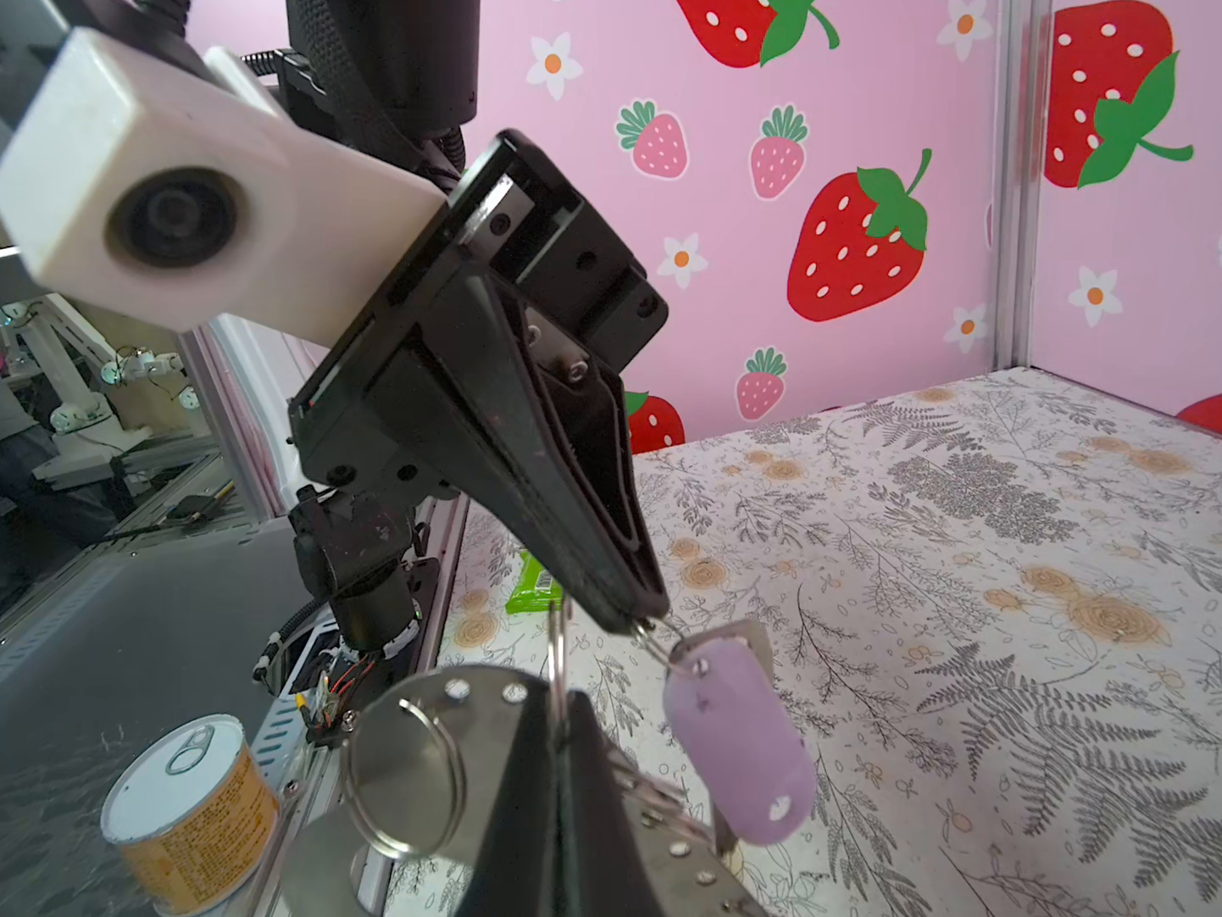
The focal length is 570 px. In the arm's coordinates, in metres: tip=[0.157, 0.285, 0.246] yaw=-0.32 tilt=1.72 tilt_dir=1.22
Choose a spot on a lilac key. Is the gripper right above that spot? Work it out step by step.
Lilac key: pixel (735, 731)
Going straight down, the gripper lands: below the image
Error right in the image ≈ 0.031 m
Error up in the image ≈ 0.007 m
Image right, in the arm's axes = (cos(yaw), sin(yaw)) = (cos(-0.32), sin(-0.32)) = (0.949, -0.315)
Image up, in the arm's axes = (-sin(yaw), cos(yaw)) = (0.315, 0.949)
Move = error right * image right + error up * image up = 0.031 * (0.949, -0.315) + 0.007 * (0.315, 0.949) = (0.032, -0.003) m
Target = tip + move = (0.157, 0.285) + (0.032, -0.003) = (0.189, 0.282) m
Length of the move = sqrt(0.032^2 + (-0.003)^2) = 0.032 m
Lined up (within 0.02 m)? 0.032 >= 0.02, so no
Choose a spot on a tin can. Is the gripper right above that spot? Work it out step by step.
Tin can: pixel (188, 813)
Going straight down, the gripper lands: below the image
Error right in the image ≈ -0.238 m
Error up in the image ≈ 0.160 m
Image right, in the arm's axes = (cos(yaw), sin(yaw)) = (cos(-0.32), sin(-0.32)) = (0.949, -0.315)
Image up, in the arm's axes = (-sin(yaw), cos(yaw)) = (0.315, 0.949)
Move = error right * image right + error up * image up = -0.238 * (0.949, -0.315) + 0.160 * (0.315, 0.949) = (-0.175, 0.227) m
Target = tip + move = (0.157, 0.285) + (-0.175, 0.227) = (-0.018, 0.512) m
Length of the move = sqrt((-0.175)^2 + 0.227^2) = 0.287 m
Lined up (within 0.02 m)? 0.287 >= 0.02, so no
